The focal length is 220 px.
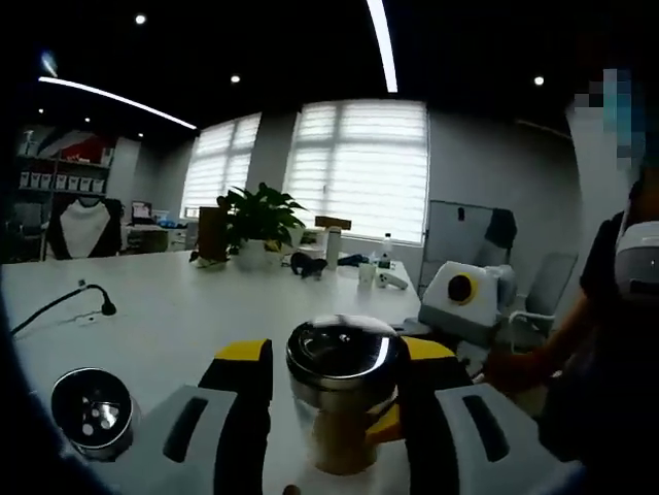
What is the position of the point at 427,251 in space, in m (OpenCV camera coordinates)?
(0.854, 0.055, 1.900)

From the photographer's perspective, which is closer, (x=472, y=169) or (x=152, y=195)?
(x=472, y=169)

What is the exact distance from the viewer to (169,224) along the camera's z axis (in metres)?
2.647

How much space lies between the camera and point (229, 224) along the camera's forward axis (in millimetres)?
858

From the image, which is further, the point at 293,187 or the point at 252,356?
the point at 293,187

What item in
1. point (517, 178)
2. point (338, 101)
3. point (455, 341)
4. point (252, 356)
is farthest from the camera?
point (338, 101)

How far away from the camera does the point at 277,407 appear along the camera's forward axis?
0.183 meters

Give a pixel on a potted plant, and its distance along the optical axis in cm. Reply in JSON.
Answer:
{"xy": [255, 217], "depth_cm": 82.6}

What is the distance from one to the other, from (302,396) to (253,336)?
300 millimetres

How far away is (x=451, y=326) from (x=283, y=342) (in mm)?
278

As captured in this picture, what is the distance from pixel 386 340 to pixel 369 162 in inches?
97.64

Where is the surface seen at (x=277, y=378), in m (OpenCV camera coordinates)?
(-0.077, 0.175, 0.237)

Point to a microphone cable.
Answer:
(108, 307)

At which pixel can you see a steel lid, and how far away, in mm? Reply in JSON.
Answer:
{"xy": [342, 356], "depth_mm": 89}

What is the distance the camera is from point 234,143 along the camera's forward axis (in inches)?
116.86

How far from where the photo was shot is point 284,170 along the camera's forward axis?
261.4 centimetres

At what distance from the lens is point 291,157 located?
2623 millimetres

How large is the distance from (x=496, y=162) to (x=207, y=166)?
432.0cm

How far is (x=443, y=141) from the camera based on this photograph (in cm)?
201.3

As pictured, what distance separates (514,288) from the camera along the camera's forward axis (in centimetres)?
14.2

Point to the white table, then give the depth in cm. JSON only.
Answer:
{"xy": [165, 320], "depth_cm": 29.6}
